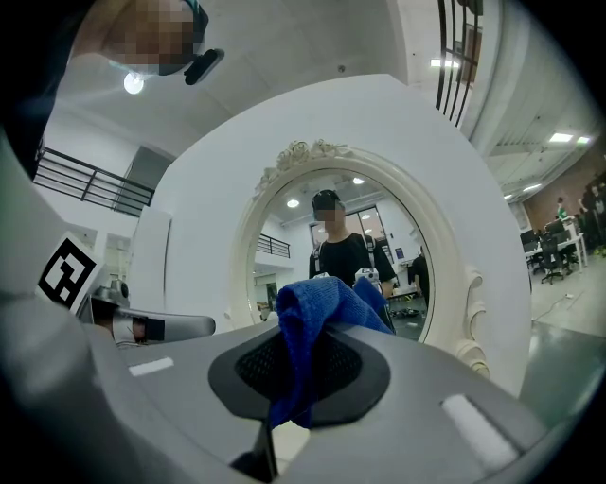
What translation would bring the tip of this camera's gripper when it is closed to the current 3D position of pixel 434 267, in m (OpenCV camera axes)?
(0.246, -0.010, 0.101)

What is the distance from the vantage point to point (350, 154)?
293mm

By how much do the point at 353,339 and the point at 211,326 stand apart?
0.17 meters

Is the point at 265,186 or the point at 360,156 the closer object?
the point at 360,156

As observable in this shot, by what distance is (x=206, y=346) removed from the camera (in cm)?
5.0

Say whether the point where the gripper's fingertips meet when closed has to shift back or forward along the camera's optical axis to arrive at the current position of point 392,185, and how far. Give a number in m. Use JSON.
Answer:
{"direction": "forward", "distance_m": 0.148}

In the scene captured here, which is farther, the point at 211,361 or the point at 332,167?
the point at 332,167

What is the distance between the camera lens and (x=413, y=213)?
236 mm

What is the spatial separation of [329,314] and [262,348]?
0.05m

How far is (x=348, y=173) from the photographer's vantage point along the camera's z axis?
0.33 meters

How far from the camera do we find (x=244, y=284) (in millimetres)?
393

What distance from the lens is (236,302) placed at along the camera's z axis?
0.37 meters

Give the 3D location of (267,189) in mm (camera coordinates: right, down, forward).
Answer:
(-105, -159, 393)

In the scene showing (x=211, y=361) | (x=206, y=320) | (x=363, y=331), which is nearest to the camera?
(x=211, y=361)

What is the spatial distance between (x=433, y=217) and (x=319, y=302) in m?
0.26

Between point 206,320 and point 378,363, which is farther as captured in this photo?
point 206,320

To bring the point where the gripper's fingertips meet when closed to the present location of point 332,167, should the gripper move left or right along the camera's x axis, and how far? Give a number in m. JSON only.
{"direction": "right", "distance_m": 0.082}

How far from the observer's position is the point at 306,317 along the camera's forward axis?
7.2 cm

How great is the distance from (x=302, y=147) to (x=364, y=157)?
0.16 metres

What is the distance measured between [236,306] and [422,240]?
480 millimetres

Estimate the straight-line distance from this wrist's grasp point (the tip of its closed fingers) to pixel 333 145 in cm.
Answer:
37.2

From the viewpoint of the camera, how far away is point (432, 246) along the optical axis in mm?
209

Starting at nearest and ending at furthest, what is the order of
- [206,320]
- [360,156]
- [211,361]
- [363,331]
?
[211,361]
[363,331]
[206,320]
[360,156]

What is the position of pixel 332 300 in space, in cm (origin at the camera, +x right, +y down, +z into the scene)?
(2.0, 3.9, 9.5)

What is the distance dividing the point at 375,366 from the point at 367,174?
0.34 m

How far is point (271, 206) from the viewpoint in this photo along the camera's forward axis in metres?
0.43

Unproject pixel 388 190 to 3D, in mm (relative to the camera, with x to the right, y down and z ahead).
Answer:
(183, -116, 272)
